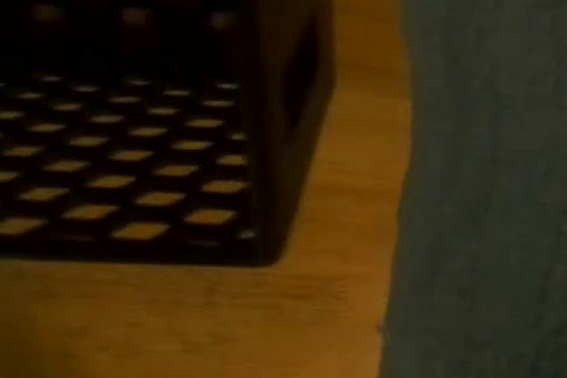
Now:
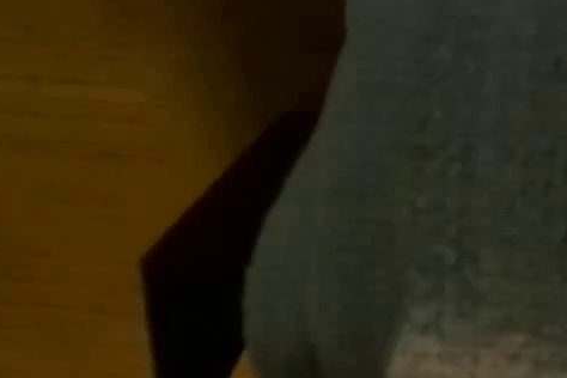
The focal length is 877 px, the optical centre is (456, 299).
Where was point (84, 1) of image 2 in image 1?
out of view
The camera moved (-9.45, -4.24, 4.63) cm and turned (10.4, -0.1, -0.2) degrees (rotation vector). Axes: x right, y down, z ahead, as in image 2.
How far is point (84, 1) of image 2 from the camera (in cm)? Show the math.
In image 1: out of view, so can't triangulate
Depth ≈ 24.1 cm
